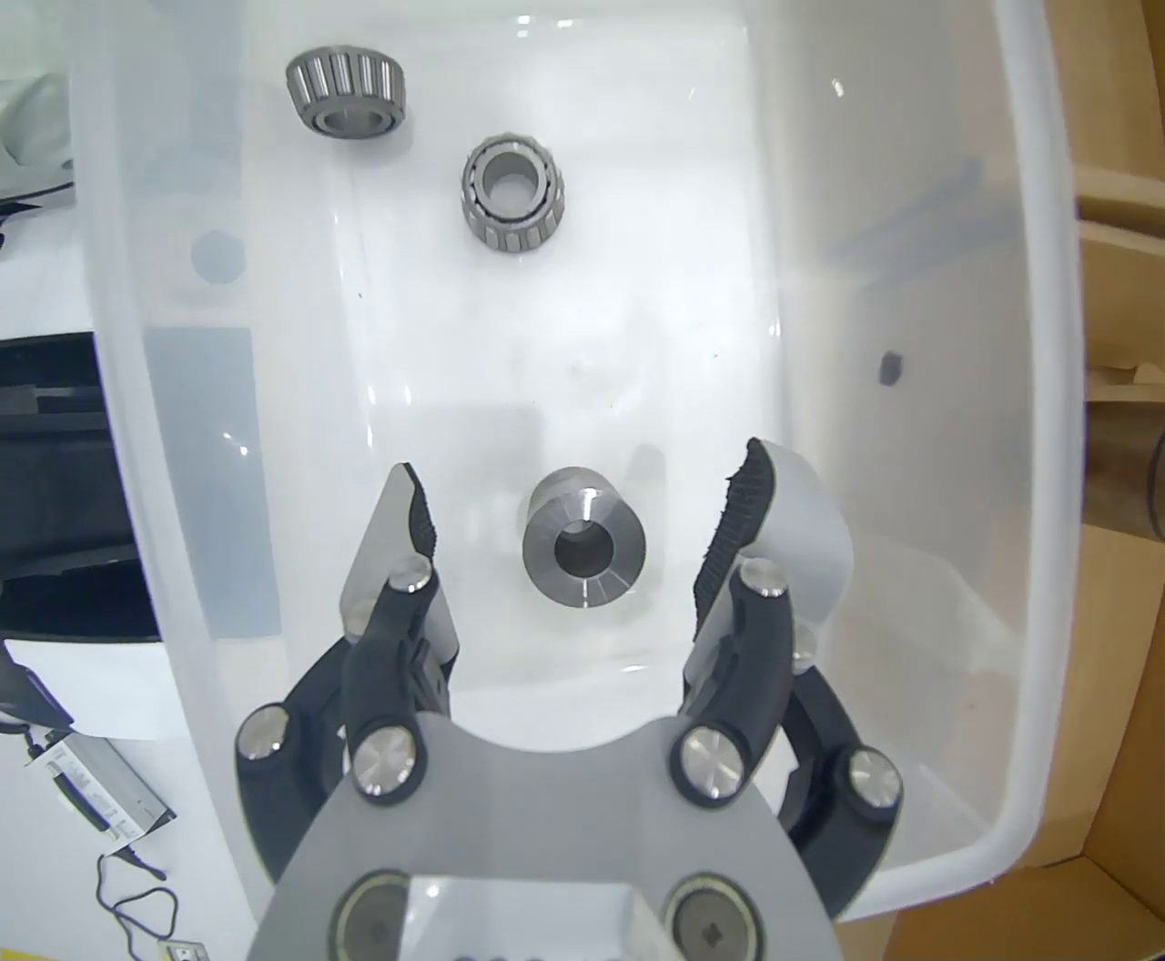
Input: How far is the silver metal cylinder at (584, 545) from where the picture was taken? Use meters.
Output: 0.13 meters.
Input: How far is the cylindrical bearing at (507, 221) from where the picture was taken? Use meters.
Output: 0.15 meters.
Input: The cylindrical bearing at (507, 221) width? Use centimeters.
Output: 4 centimeters.
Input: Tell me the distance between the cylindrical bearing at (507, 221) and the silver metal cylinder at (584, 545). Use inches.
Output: 5 inches.
